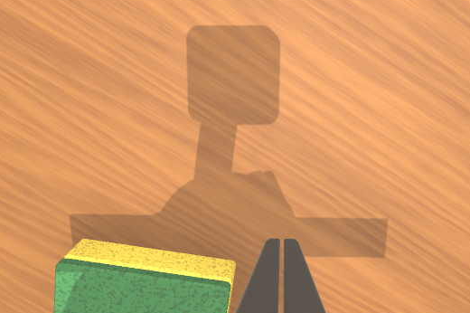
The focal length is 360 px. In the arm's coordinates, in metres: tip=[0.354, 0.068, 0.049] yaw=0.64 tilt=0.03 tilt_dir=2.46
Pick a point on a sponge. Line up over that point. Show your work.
Sponge: pixel (140, 288)
Where the gripper would land: (285, 143)
Offset right in the image ≈ -0.073 m
Offset up in the image ≈ -0.071 m
Image right, in the arm's axes = (cos(yaw), sin(yaw)) = (cos(0.64), sin(0.64)) = (0.802, 0.597)
Image up, in the arm's axes = (-sin(yaw), cos(yaw)) = (-0.597, 0.802)
Move = offset right × image right + offset up × image up = -0.073 × (0.802, 0.597) + (-0.071) × (-0.597, 0.802) = (-0.016, -0.101) m
Target = tip + move = (0.354, 0.068) + (-0.016, -0.101) = (0.338, -0.033) m
Length of the move = √((-0.016)² + (-0.101)²) = 0.102 m
Lined up already (within 0.02 m)? 0.102 ≥ 0.02, so no
